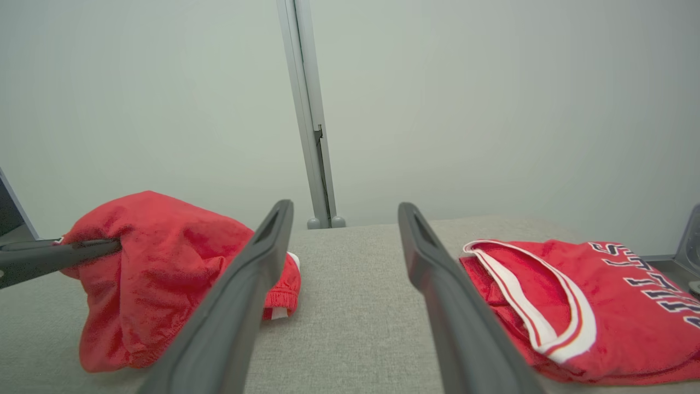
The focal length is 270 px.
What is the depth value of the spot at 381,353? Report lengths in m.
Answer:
0.23 m
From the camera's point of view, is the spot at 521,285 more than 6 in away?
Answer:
Yes
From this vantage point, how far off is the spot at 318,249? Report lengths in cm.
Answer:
39 cm
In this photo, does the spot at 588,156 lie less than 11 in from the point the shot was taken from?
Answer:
No
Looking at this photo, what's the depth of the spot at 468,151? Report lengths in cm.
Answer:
65 cm
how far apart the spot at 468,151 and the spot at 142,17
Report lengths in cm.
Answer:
83 cm
